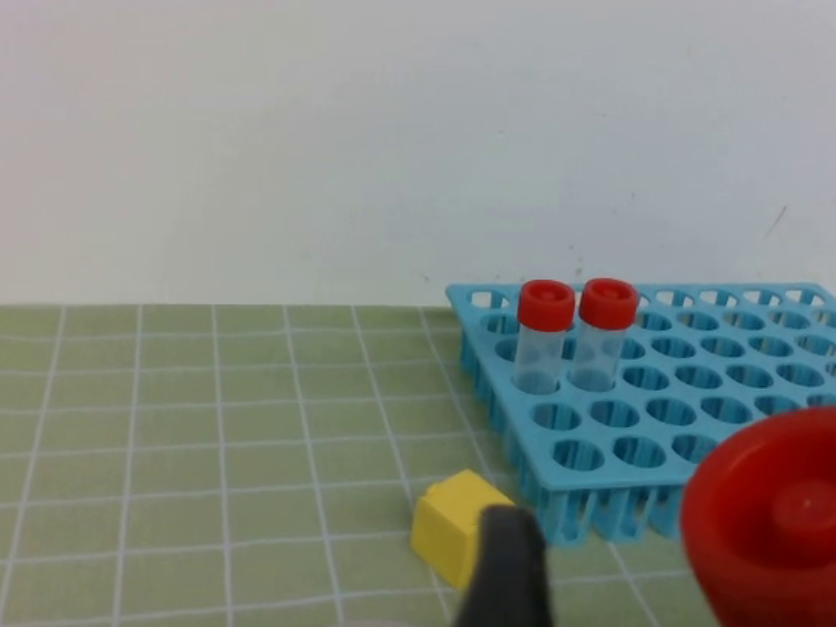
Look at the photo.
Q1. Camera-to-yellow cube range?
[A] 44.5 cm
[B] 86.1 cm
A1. A

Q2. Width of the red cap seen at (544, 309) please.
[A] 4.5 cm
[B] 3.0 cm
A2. B

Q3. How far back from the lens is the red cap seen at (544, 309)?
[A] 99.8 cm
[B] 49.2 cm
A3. B

